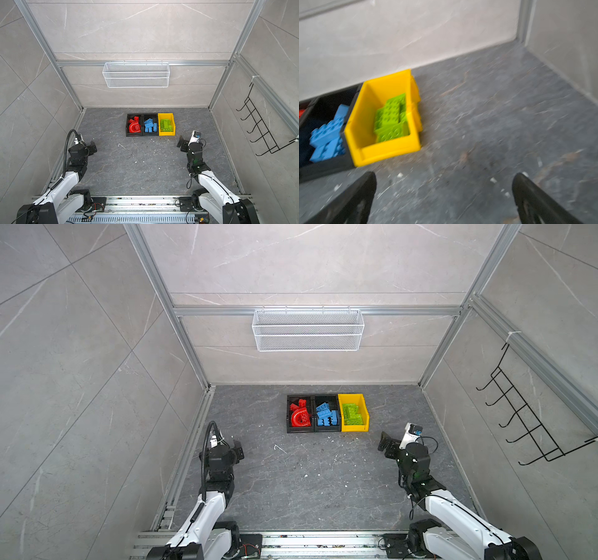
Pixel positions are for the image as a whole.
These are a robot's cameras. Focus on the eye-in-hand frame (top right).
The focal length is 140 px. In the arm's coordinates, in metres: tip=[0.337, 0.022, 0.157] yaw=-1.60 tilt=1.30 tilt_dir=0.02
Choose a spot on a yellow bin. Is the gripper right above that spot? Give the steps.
Yellow bin: at (383, 149)
Going straight down, the gripper lands at: (463, 221)
Error right in the picture ~ -0.131 m
Error up in the picture ~ 0.094 m
Picture right, in the arm's axes = (cos(yaw), sin(yaw)) = (cos(-1.60), sin(-1.60)) = (-0.029, -1.000)
Picture up, in the arm's axes = (-sin(yaw), cos(yaw)) = (1.000, -0.029)
Move = error right * picture right + error up * picture up = -0.131 * (-0.029, -1.000) + 0.094 * (1.000, -0.029) = (0.098, 0.128) m
Target = tip + move = (0.337, 0.022) + (0.098, 0.128) = (0.435, 0.150) m
Length of the move = sqrt(0.098**2 + 0.128**2) = 0.161 m
Lined up (within 0.02 m)? 0.161 >= 0.02, so no
